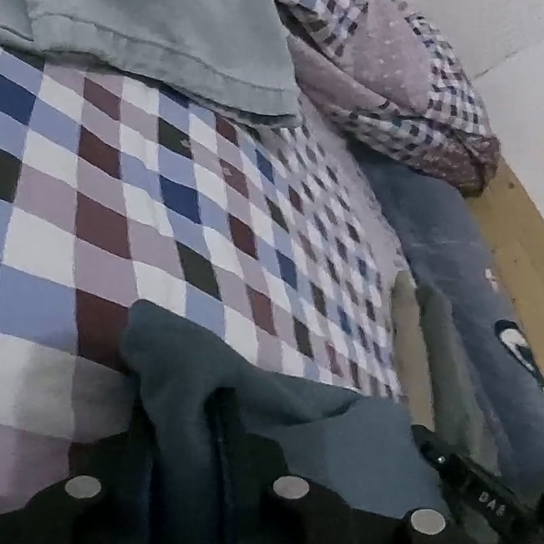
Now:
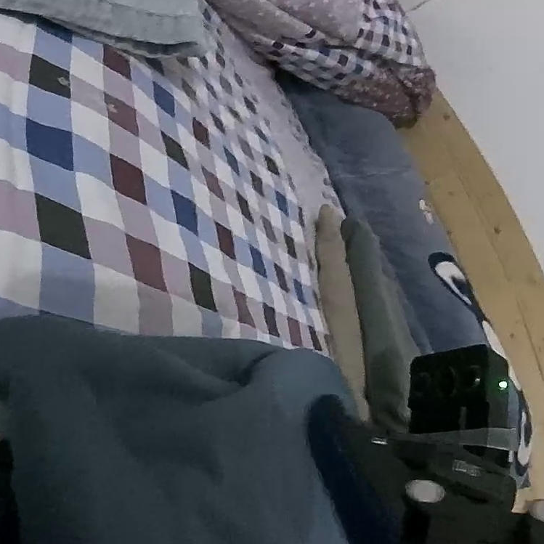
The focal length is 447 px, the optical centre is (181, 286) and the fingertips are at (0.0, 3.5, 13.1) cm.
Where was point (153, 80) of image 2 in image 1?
[255, 148]
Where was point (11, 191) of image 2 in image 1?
[156, 235]
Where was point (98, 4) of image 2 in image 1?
[212, 75]
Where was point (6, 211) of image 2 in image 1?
[154, 252]
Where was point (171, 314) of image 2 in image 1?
[281, 356]
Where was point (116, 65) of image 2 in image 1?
[226, 132]
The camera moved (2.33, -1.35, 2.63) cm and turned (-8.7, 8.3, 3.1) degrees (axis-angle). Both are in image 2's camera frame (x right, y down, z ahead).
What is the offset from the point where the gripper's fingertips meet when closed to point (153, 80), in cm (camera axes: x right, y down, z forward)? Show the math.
Same point in image 1: (255, 148)
Lens distortion: too large to triangulate
Depth ≈ 29.7 cm
Right of the camera ≈ -2.0 cm
Down from the camera ≈ -14.9 cm
From the fingertips = (right, down, depth) - fingertips = (-2.0, -14.9, 29.7) - (0.0, 3.5, 13.1) = (-2.0, -18.4, 16.6) cm
Would the fingertips close on that exact spot? no
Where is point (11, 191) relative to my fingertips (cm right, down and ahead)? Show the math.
Same point in image 1: (156, 235)
Lens distortion: too large to triangulate
Depth ≈ 15.4 cm
Right of the camera ≈ -6.3 cm
Down from the camera ≈ -3.5 cm
From the fingertips = (right, down, depth) - fingertips = (-6.3, -3.5, 15.4) - (0.0, 3.5, 13.1) = (-6.3, -7.0, 2.3) cm
Would the fingertips close on that exact spot? no
